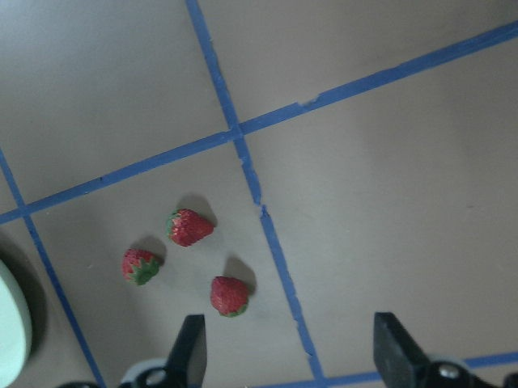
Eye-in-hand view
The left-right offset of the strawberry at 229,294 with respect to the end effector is 3.9cm left.
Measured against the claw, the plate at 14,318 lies left.
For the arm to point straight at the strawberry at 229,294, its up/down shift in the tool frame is 4.0cm down.
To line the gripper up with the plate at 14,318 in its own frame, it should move 27.7cm left and 10.0cm down.
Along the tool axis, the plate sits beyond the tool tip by 22.8cm.
